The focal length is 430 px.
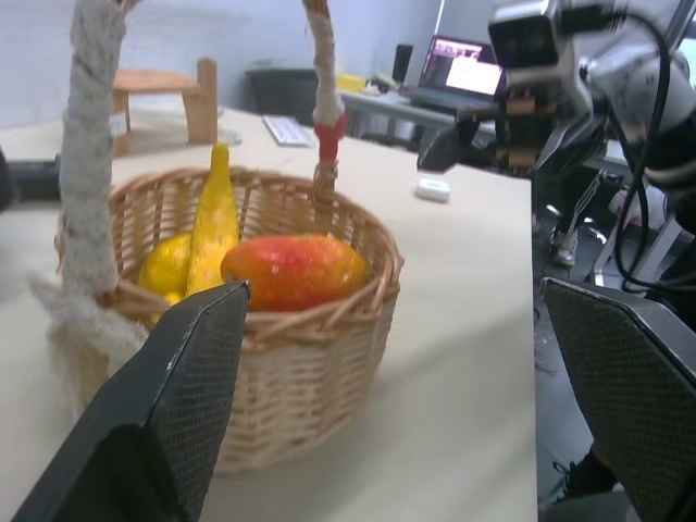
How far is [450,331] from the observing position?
0.370 meters

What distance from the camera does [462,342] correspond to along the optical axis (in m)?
0.360

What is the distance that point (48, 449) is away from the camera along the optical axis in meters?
0.230

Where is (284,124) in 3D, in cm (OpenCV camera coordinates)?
(-12.8, -29.0, 88.5)

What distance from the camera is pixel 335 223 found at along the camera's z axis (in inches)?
12.61

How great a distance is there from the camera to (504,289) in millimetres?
443

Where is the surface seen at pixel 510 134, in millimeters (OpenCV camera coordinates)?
(121, -96, 313)

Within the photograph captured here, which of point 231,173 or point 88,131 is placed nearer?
point 88,131

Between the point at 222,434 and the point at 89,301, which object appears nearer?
the point at 222,434

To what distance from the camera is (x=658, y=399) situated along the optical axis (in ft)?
0.210

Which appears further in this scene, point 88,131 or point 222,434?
point 88,131

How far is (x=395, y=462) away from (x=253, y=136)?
2.229ft

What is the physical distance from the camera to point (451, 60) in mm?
1503

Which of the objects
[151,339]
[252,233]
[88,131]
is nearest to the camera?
[151,339]

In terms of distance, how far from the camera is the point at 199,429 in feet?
0.227

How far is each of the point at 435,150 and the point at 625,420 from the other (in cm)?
28.4

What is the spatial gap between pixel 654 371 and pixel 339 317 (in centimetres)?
13.7

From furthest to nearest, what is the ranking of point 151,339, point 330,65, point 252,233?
1. point 252,233
2. point 330,65
3. point 151,339

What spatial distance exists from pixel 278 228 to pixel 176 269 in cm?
10.2

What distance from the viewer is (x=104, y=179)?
0.490ft

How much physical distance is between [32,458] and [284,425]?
0.138 m

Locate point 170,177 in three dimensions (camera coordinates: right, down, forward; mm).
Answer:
(-120, -59, 292)

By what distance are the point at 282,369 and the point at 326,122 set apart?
0.160 metres
